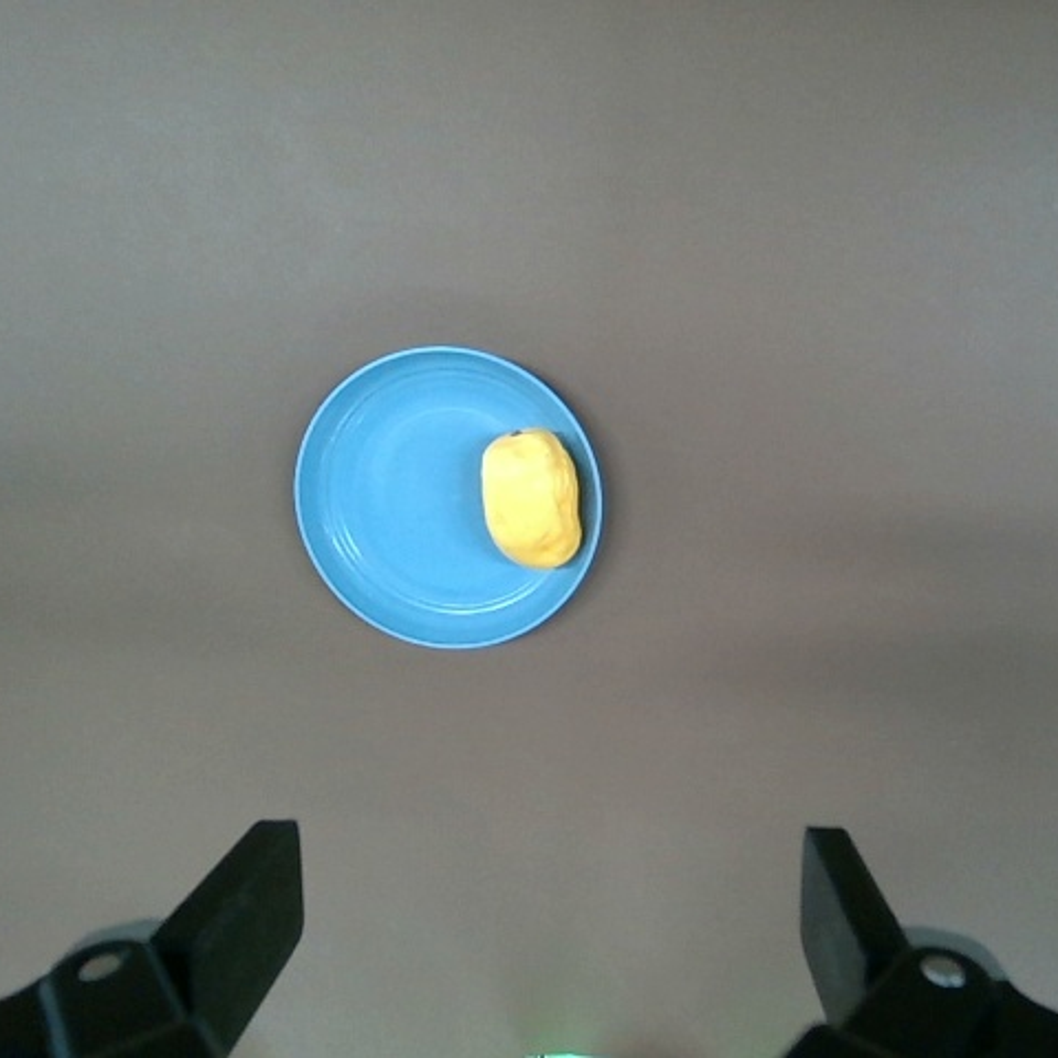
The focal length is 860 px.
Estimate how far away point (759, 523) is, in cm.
56.5
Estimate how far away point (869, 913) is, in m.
0.118
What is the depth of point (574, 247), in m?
0.531
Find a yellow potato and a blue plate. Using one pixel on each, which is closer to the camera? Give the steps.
Yellow potato: at (530, 472), depth ≈ 51.6 cm
Blue plate: at (397, 541), depth ≈ 57.1 cm
Comparison: 51.6 < 57.1
Answer: yellow potato
